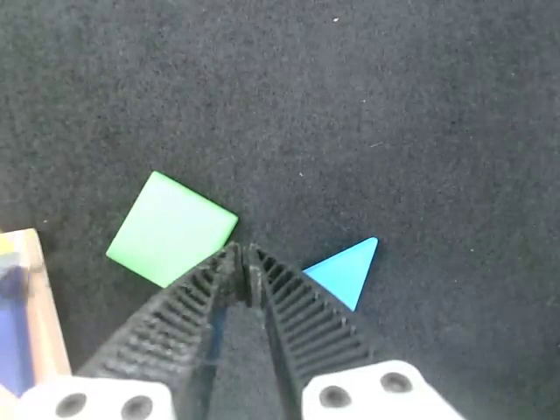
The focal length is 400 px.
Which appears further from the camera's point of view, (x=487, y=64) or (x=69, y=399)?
(x=487, y=64)

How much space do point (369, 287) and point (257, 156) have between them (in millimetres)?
65

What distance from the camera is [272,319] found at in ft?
0.32

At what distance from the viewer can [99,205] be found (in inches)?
6.03

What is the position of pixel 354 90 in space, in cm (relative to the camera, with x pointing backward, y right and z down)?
(-14.9, 3.0, -4.2)

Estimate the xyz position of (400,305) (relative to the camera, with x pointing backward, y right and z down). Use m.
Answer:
(-0.150, 0.047, 0.038)

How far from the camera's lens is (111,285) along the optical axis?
153 mm

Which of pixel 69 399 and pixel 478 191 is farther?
pixel 478 191

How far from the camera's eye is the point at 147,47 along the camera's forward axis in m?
0.15

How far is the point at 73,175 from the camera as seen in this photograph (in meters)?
0.15

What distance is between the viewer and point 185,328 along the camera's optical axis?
0.09 metres

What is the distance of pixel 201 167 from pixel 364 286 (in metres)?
0.08

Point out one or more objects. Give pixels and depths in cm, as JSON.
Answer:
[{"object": "light-blue triangle", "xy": [345, 272], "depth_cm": 14.2}]

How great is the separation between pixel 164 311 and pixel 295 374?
34 millimetres

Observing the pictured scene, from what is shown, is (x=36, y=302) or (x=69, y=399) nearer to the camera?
(x=69, y=399)

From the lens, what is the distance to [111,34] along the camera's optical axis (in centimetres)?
15.1

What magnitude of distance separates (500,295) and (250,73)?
125mm

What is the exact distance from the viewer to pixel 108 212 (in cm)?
15.3
